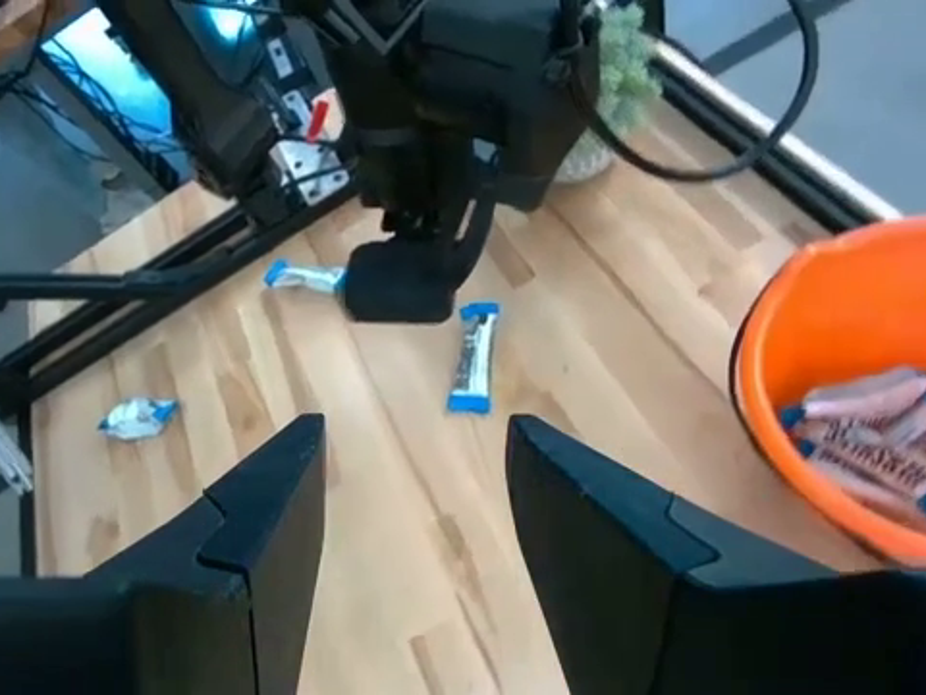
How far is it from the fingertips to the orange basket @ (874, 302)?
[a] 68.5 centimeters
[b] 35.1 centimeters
[b]
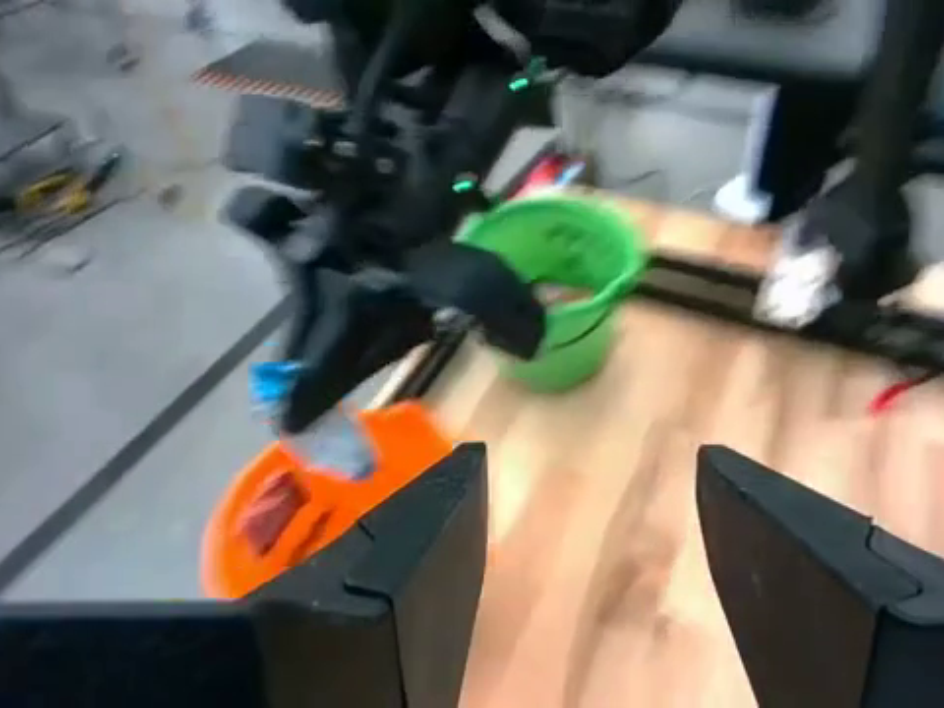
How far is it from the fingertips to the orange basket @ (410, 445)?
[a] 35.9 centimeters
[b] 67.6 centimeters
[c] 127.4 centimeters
[a]
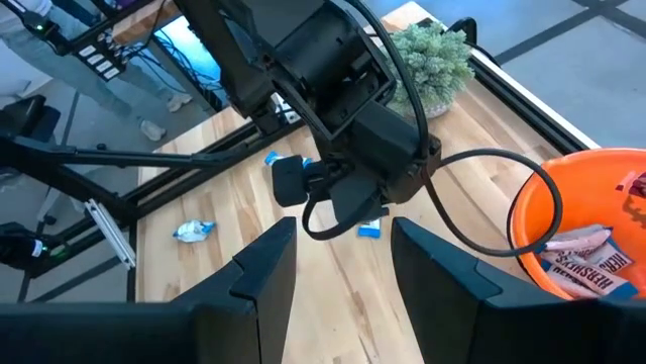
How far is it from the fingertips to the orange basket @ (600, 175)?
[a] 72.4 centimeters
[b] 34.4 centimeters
[b]
